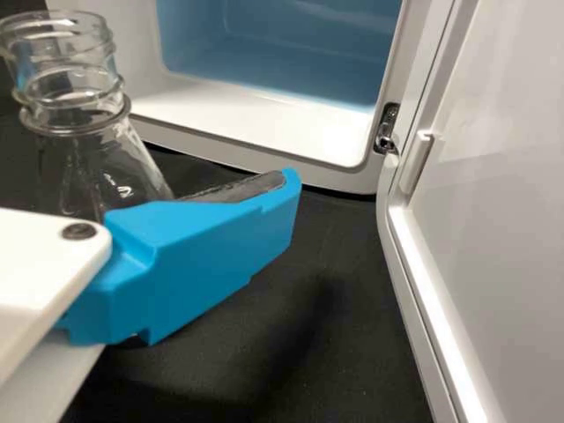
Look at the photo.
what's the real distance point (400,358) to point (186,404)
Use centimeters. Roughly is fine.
10 centimeters
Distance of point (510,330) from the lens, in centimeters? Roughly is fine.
13 centimeters
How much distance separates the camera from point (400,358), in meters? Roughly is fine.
0.19 meters
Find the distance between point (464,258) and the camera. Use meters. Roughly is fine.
0.16 meters
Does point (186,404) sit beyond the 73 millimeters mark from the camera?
yes
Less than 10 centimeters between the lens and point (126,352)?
no
